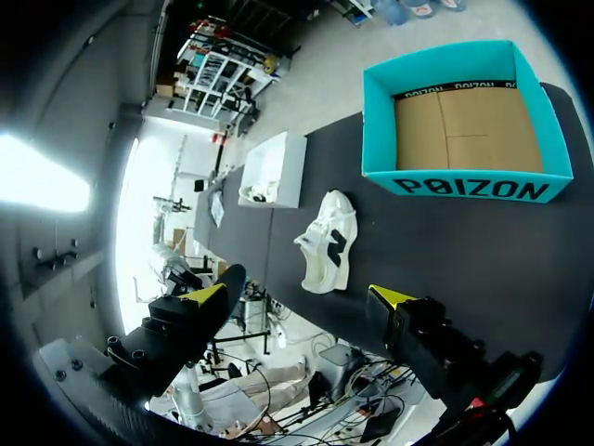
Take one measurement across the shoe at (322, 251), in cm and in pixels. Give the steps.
Actual size ~ 28.2 cm
Opposite edges: (314, 293), (335, 191)
Size in the image = sqrt((335 - 314)**2 + (293 - 191)**2) = 104 px
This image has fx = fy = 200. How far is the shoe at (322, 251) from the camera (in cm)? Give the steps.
Depth = focal length * actual size / size in the image = 200 * 28.2 / 104 = 54.2 cm
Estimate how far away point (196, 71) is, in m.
2.938
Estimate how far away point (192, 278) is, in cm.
38.3
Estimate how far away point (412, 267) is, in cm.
38.4
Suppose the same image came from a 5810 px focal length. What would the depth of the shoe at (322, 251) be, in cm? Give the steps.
Depth = focal length * actual size / size in the image = 5810 * 28.2 / 104 = 1575.4 cm
